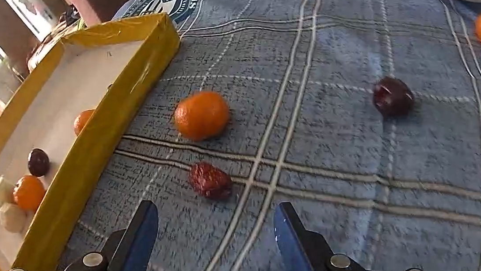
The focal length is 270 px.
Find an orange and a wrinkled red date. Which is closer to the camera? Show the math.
Orange: pixel (202, 115), depth ≈ 17.7 cm
Wrinkled red date: pixel (209, 181), depth ≈ 15.7 cm
Comparison: 15.7 < 17.7
Closer: wrinkled red date
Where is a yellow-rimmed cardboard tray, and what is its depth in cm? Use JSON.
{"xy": [106, 67], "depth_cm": 32.2}
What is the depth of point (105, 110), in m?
0.212
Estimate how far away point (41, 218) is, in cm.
16.4
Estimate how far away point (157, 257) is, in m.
0.157
